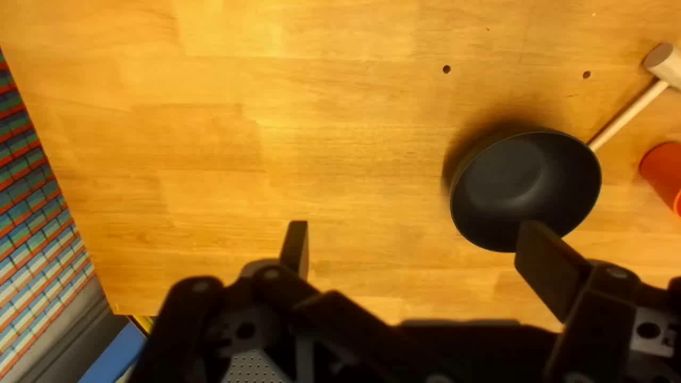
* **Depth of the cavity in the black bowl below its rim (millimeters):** 59
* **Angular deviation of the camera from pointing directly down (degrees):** 32
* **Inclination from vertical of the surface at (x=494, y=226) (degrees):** 27
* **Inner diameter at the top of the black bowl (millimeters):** 163
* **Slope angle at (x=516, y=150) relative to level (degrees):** 0
